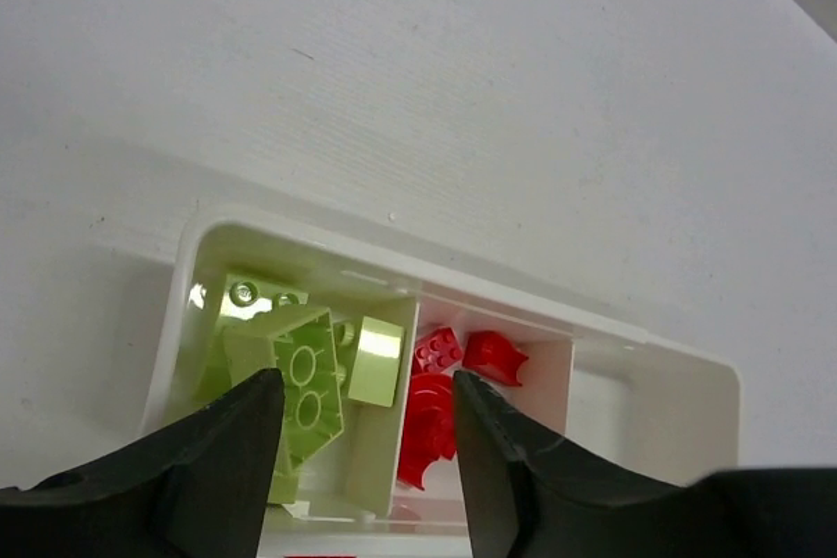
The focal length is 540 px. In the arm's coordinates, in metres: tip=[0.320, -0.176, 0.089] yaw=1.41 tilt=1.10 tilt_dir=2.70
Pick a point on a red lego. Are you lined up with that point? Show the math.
Red lego: pixel (493, 357)
Where the gripper would land if lowered straight down: (328, 384)
Error right in the picture: about 0.095 m
Error up in the picture: about 0.014 m
Picture right, in the arm's axes = (cos(yaw), sin(yaw)) = (cos(1.41), sin(1.41)) = (0.160, 0.987)
Picture up, in the arm's axes = (-sin(yaw), cos(yaw)) = (-0.987, 0.160)
Move = error right * picture right + error up * picture up = 0.095 * (0.160, 0.987) + 0.014 * (-0.987, 0.160) = (0.001, 0.096) m
New position = tip + move = (0.320, -0.176) + (0.001, 0.096) = (0.321, -0.080) m
Length of the move = sqrt(0.001^2 + 0.096^2) = 0.096 m
Lined up (within 0.02 m)? 0.096 >= 0.02, so no
